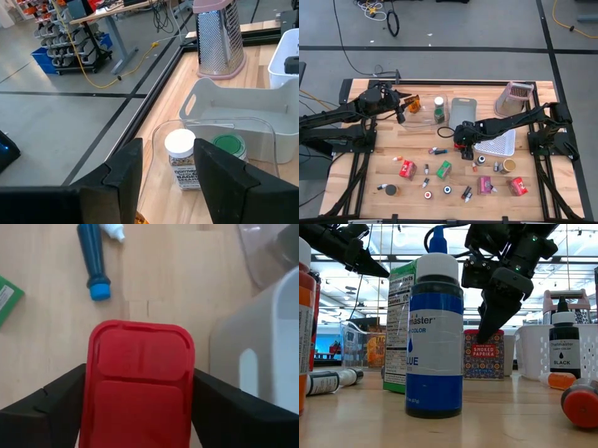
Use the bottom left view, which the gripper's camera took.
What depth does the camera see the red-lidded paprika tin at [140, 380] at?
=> 0.088 metres
